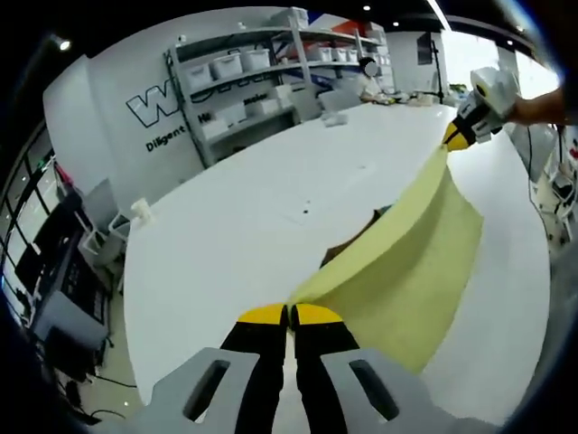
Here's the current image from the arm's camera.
the point at (301, 87) distance from lens: 222.3 cm
nearer the camera, the point at (346, 134) or the point at (414, 84): the point at (346, 134)
the point at (194, 158) camera depth: 209.8 cm
viewer distance to the point at (337, 127): 84.0 cm
range the point at (373, 191) to the point at (301, 87): 251.6 cm
the point at (373, 191)-the point at (302, 150) closer to camera: the point at (373, 191)
